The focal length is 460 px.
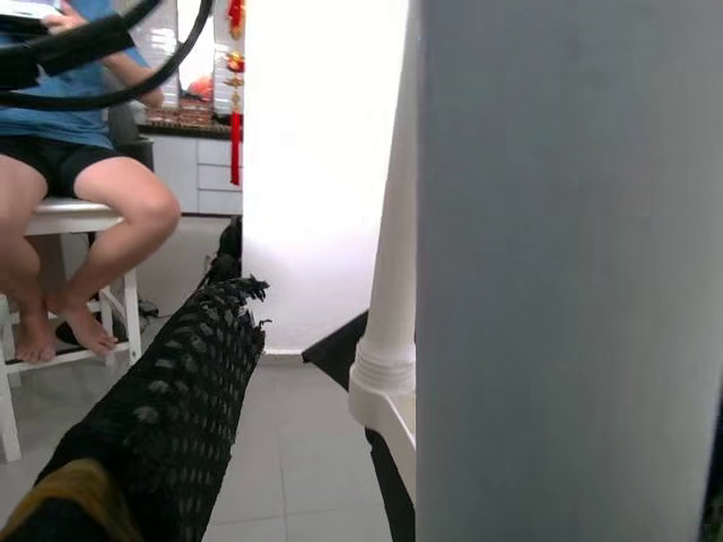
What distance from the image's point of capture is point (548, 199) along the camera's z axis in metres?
0.044

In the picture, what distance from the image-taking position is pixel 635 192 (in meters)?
0.042

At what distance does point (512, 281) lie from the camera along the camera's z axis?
0.047m

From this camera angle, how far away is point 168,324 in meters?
0.074

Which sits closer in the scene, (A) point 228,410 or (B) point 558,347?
(B) point 558,347

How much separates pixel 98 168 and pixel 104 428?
4.069 ft

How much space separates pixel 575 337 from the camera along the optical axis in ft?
0.150

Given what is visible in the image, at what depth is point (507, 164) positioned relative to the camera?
44 mm

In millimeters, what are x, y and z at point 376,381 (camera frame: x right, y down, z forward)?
(14, 97, 389)

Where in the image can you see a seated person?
(78, 146)

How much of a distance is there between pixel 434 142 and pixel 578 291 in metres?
0.021

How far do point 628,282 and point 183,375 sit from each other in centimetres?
5.6

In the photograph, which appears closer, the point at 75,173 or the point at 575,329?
the point at 575,329

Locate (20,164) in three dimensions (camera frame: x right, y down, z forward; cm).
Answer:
(-76.2, -23.2, 102.6)

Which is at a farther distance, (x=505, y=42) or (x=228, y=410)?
(x=228, y=410)

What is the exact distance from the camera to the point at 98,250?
110.9 cm

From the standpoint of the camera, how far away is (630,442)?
48 millimetres
